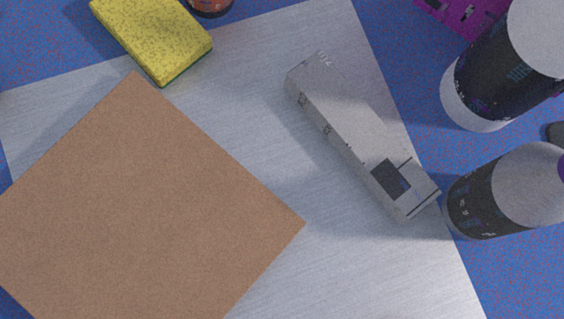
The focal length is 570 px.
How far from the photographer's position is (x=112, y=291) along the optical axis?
1.680ft

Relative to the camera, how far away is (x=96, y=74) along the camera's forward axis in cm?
58.8

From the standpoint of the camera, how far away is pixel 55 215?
524 millimetres

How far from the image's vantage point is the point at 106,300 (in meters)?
0.510

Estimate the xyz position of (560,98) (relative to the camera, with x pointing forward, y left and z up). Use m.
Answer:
(0.630, -0.308, 0.067)

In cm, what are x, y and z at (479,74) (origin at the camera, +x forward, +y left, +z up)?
(52.7, -18.2, 7.9)

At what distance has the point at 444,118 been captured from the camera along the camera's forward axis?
2.008 feet

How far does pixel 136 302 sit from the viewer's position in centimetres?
51.2

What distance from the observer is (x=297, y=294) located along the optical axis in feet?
1.814

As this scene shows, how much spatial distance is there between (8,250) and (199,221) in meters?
0.172

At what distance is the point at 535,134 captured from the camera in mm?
617
